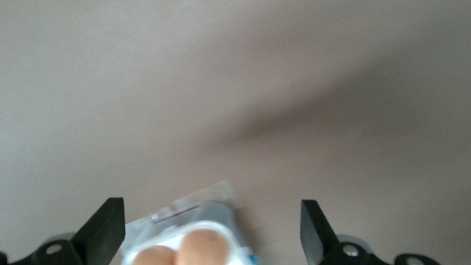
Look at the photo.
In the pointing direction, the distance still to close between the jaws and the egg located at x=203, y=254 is 7.2cm.
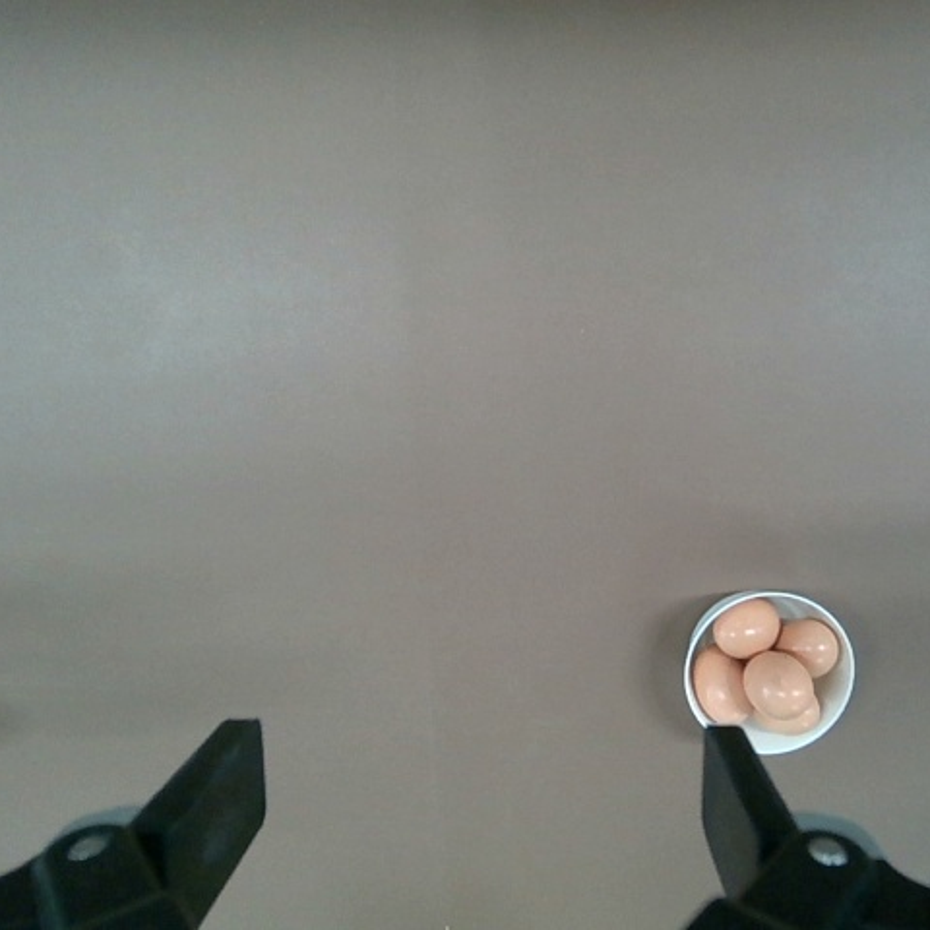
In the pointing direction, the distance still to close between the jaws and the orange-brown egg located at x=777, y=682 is 32.2cm.
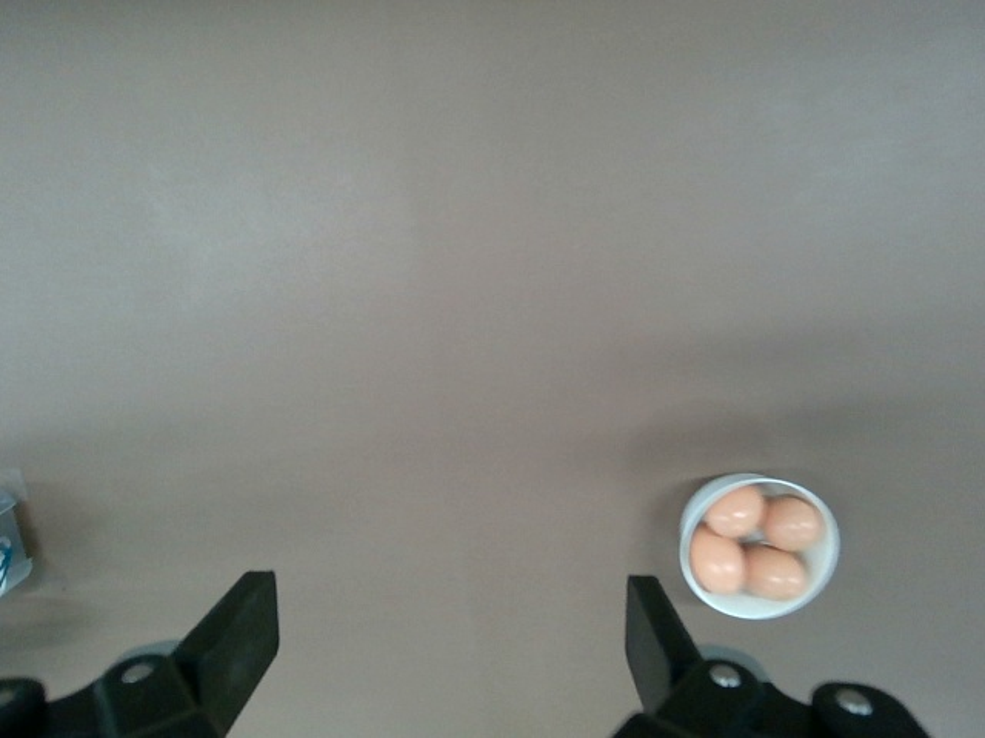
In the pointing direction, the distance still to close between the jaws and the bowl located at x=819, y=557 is 28.3cm.
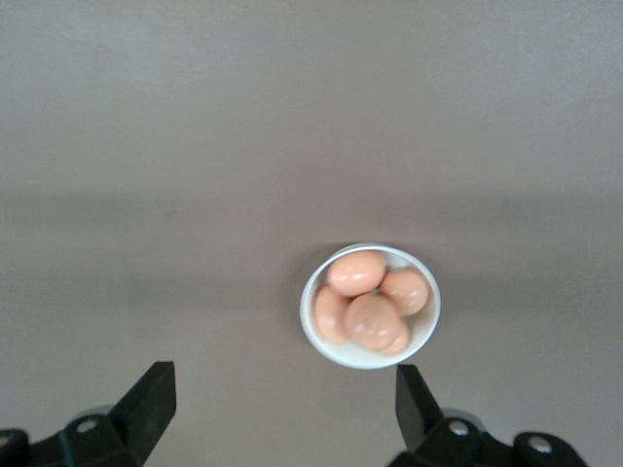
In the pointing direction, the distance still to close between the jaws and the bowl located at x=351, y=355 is 17.1cm.
